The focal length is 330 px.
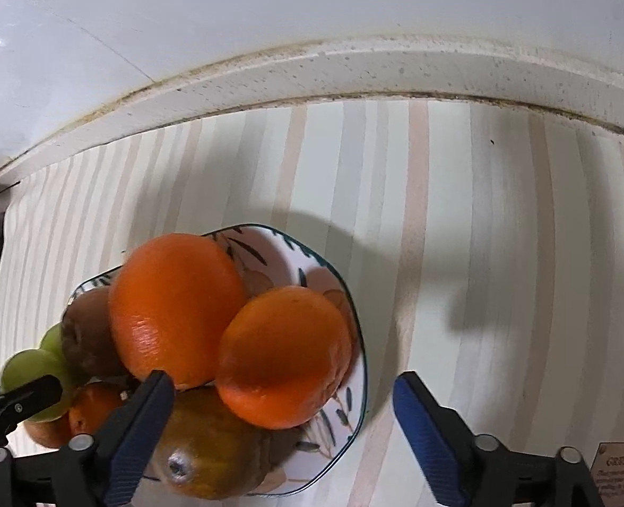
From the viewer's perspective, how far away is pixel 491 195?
0.560ft

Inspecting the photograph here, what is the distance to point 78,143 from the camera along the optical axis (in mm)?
303

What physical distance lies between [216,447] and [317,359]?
6.1 cm

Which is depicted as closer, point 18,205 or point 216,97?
point 216,97

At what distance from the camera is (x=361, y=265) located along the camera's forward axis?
0.19 metres

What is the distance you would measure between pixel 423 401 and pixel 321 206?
14.1 centimetres

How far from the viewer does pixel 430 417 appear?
0.08 metres

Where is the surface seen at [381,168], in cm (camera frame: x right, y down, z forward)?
(4.3, -5.3, 19.6)

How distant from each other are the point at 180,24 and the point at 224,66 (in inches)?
1.89

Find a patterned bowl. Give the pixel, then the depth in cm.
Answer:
[356,351], 15.0 cm

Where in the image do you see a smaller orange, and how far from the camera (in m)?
(284, 357), 0.117 m

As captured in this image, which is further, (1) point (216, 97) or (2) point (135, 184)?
(2) point (135, 184)

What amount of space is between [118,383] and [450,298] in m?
0.23

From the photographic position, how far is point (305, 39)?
0.590 ft

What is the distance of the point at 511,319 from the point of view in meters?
0.15

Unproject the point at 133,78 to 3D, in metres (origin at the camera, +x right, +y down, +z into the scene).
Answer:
(-0.145, -0.153, 0.219)

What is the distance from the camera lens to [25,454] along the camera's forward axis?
271 mm

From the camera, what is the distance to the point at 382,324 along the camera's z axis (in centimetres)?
17.5

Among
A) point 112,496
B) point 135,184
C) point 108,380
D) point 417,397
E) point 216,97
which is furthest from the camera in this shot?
point 135,184
